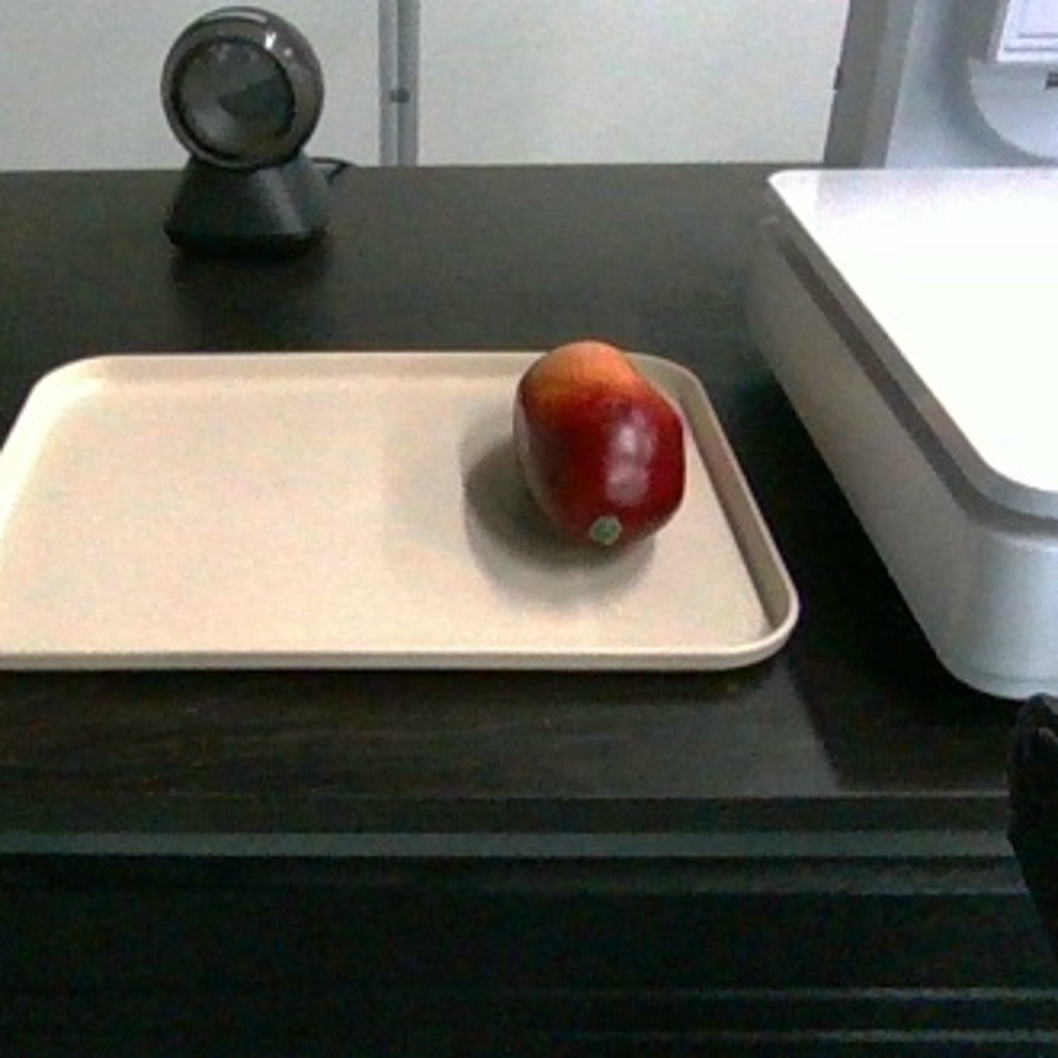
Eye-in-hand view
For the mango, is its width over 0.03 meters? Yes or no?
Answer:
Yes.
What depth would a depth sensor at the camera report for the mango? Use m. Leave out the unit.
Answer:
0.463
